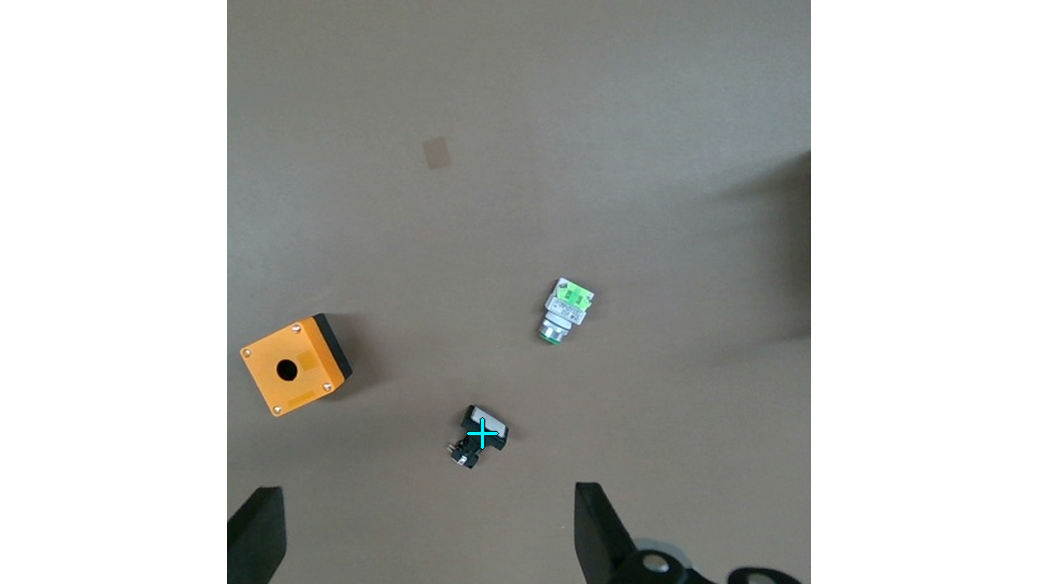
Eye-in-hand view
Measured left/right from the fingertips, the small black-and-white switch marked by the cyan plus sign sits 3.0cm to the right.
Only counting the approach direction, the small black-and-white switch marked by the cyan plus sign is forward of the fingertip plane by 34.2cm.
